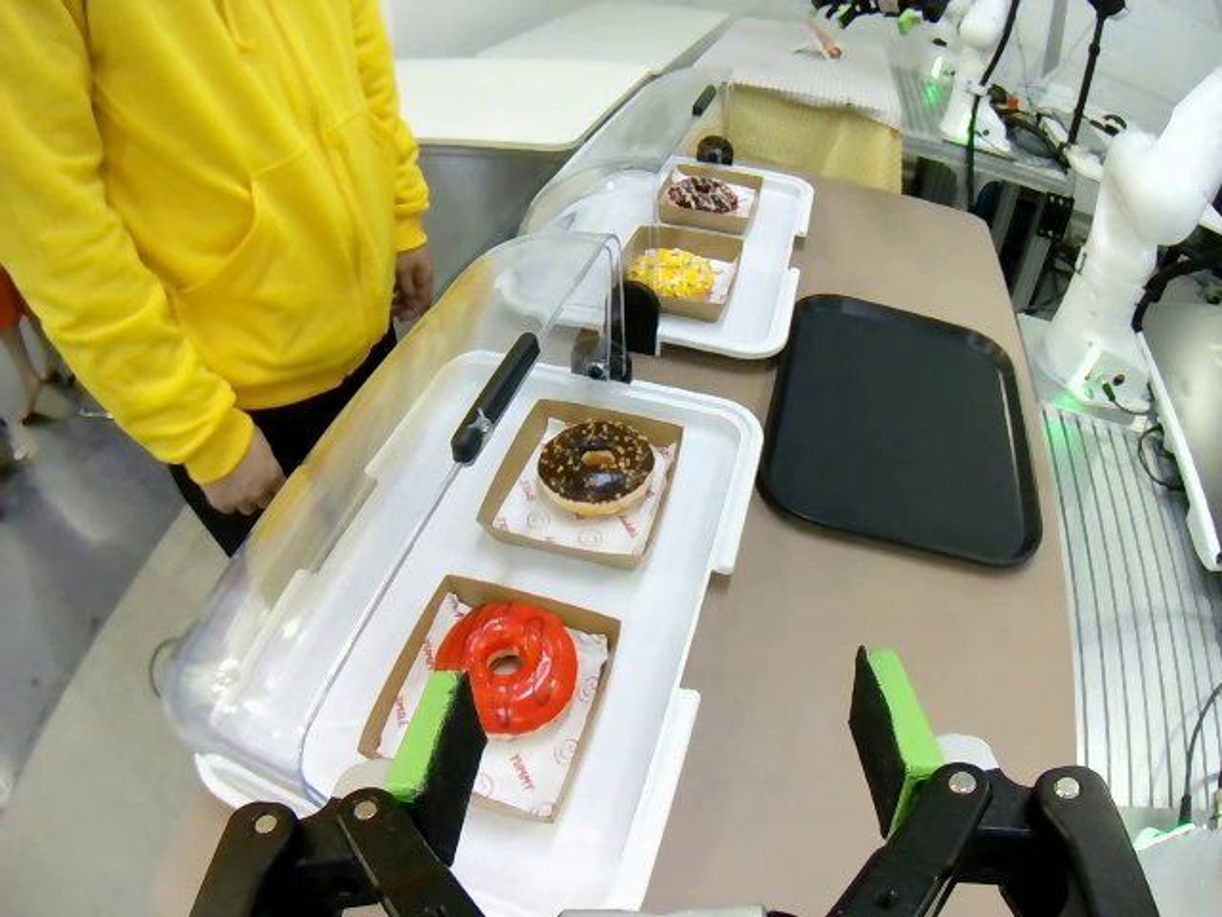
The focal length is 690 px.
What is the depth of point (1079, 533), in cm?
73.5
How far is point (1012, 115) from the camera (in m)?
1.782
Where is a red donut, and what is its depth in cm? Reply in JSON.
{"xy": [524, 698], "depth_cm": 40.8}
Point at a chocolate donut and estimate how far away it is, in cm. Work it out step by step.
Pixel: (596, 467)
Endpoints: (537, 468), (653, 468)
Span in the image = 653 - 537 = 116 px
Real span ≈ 9.3 cm
Depth = focal length * real span / span in the image = 690 * 9.3 / 116 = 55.3 cm
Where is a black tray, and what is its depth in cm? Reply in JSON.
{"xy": [898, 430], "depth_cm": 62.6}
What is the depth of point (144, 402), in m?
0.440
